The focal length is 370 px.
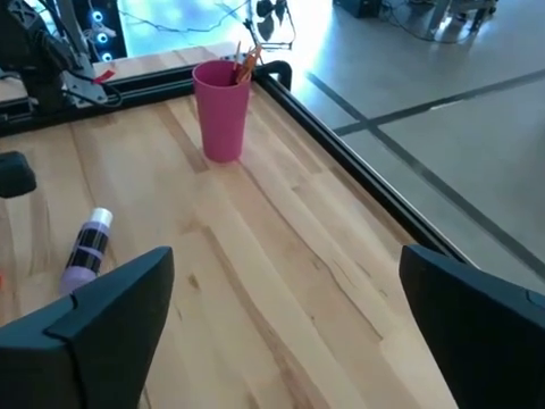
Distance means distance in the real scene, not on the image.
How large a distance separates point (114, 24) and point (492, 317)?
240.6 centimetres

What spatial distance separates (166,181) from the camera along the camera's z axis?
516mm

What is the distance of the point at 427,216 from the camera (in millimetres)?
1682

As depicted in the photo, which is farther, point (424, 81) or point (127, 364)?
point (424, 81)

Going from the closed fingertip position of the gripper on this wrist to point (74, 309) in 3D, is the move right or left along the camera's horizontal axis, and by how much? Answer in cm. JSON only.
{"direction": "left", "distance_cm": 4.4}

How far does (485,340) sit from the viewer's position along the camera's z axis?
7.6cm

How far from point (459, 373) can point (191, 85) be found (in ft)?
2.169

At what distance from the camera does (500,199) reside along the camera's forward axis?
5.904ft

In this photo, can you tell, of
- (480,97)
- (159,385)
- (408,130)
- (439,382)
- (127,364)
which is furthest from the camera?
(480,97)

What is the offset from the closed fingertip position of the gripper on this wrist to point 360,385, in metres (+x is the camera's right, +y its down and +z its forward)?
(0.076, 0.154, 0.244)

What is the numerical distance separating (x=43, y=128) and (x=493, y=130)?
7.708 feet

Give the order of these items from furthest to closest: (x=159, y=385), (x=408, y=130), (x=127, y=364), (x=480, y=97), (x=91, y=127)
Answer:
(x=480, y=97), (x=408, y=130), (x=91, y=127), (x=159, y=385), (x=127, y=364)

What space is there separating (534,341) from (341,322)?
348 millimetres

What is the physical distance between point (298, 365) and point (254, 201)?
0.724ft

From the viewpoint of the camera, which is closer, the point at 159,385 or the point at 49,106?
the point at 159,385

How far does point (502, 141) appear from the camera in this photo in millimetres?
2126

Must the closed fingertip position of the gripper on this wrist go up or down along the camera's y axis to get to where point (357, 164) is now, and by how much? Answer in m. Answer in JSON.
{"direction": "up", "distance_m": 0.077}

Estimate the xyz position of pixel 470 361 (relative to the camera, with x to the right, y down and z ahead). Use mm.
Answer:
(42, 34, 80)

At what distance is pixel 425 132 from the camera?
2.129 m

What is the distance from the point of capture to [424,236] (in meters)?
0.472

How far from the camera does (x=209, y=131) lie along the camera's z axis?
515mm

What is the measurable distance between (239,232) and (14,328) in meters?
0.407

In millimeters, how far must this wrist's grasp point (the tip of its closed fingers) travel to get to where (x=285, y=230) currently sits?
366

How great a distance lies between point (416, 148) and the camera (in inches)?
79.55

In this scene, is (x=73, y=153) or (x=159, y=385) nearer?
(x=159, y=385)

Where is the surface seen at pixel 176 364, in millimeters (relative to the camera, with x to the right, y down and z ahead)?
(-92, 153, 352)

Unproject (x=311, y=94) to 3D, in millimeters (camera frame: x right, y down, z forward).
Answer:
(242, -684, 2309)
